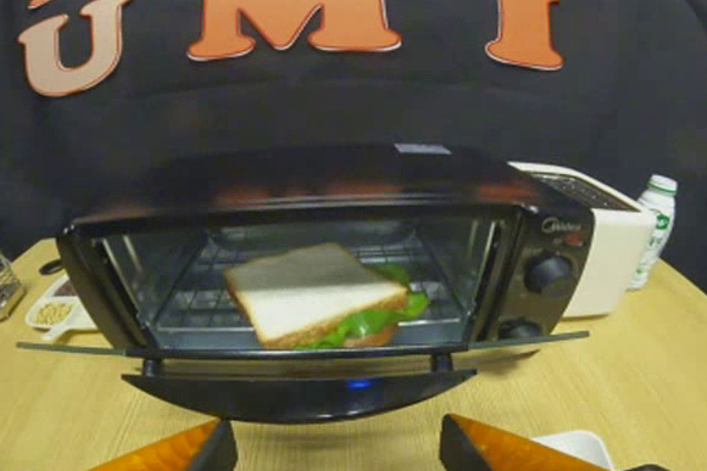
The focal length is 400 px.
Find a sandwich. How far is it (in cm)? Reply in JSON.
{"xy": [322, 301], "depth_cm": 28.3}
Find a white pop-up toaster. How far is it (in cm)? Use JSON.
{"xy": [621, 236], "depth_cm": 31.5}
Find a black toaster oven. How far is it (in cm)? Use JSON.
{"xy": [430, 209], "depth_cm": 22.2}
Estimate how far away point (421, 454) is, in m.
0.28
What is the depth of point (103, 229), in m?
0.23
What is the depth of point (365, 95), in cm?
56.1
